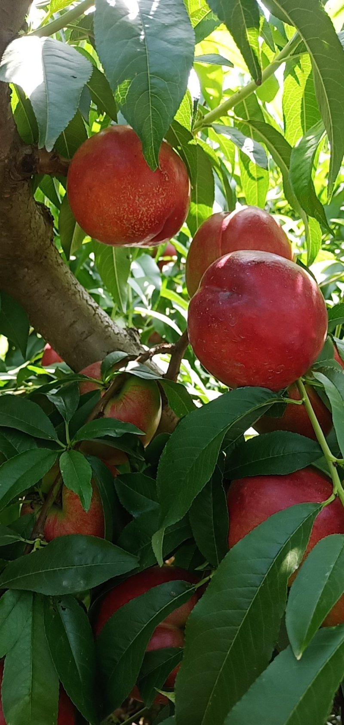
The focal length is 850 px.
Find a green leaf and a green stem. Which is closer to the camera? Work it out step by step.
Green leaf: at (203, 447), depth ≈ 43.9 cm
Green stem: at (247, 88), depth ≈ 60.9 cm
Comparison: 43.9 < 60.9
Closer: green leaf
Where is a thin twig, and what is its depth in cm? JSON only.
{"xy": [45, 512], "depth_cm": 49.9}
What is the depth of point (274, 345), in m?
0.459
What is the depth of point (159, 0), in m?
0.409
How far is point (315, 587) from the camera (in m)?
0.376
